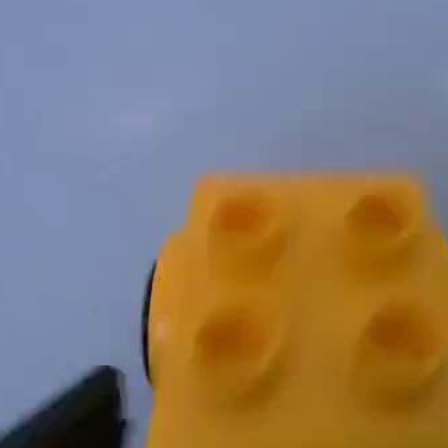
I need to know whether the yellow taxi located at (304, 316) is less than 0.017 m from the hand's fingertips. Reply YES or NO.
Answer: NO
